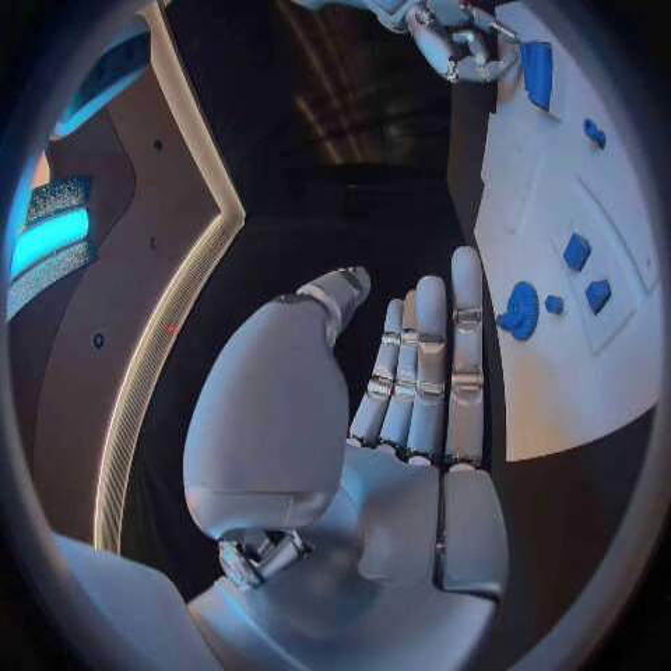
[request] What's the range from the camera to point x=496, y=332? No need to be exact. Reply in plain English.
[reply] Measured from the camera, point x=496, y=332 is 273 mm away.
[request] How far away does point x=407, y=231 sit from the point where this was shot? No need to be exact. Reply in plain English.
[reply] Looking through the camera, point x=407, y=231 is about 816 mm away.
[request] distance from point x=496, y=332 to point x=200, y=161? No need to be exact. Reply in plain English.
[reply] Measured in 3D, the distance from point x=496, y=332 to point x=200, y=161 is 1946 mm.
